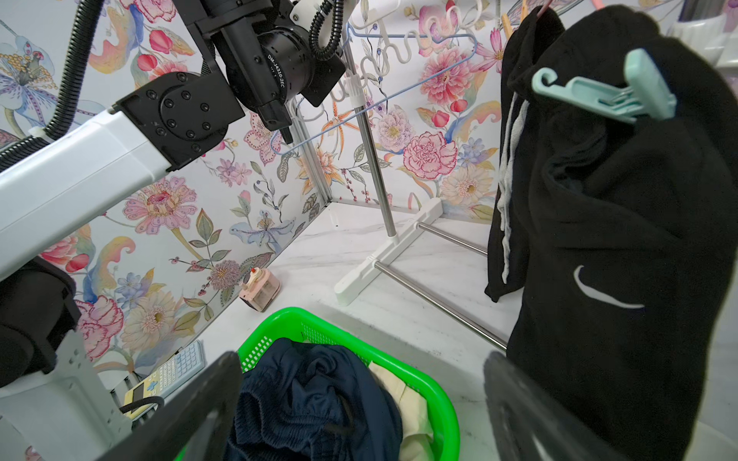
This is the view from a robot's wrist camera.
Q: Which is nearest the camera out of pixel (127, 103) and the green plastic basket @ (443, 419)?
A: pixel (127, 103)
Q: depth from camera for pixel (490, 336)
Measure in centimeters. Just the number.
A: 43
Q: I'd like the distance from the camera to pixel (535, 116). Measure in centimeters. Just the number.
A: 27
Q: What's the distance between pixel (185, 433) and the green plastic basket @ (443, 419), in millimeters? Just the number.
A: 330
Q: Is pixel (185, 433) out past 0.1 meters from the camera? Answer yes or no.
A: No.
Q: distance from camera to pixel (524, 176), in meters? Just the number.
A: 0.28
